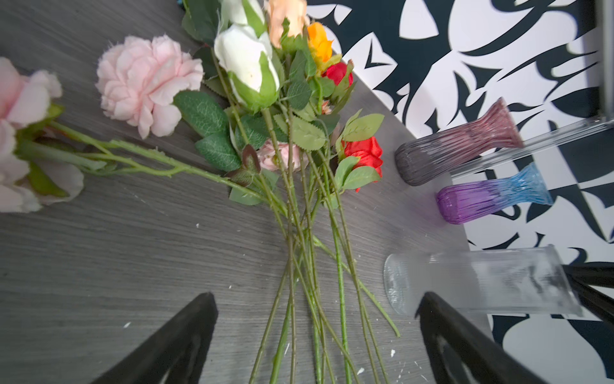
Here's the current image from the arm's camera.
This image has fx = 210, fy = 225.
<question>Would sliding the frilly pink bloom at pixel column 145, row 69 leftward in the image start closing the horizontal gap to the red bloom at pixel column 335, row 72?</question>
<answer>No.</answer>
<question>When packing items in order from the camera's right side to its left side, would the gripper be packed before the frilly pink bloom at pixel column 145, row 69?</question>
<answer>Yes.</answer>
<question>Taking the top-left corner as the origin, which would have the maximum y pixel coordinate, the frilly pink bloom at pixel column 145, row 69 or the serrated leaf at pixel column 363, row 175?</question>
<answer>The serrated leaf.</answer>
<question>Moving the frilly pink bloom at pixel column 145, row 69 and the serrated leaf only sideways so that one eclipses the other as seen from the camera, which does the eclipsing, the frilly pink bloom at pixel column 145, row 69 or the serrated leaf?</question>
<answer>The frilly pink bloom.</answer>
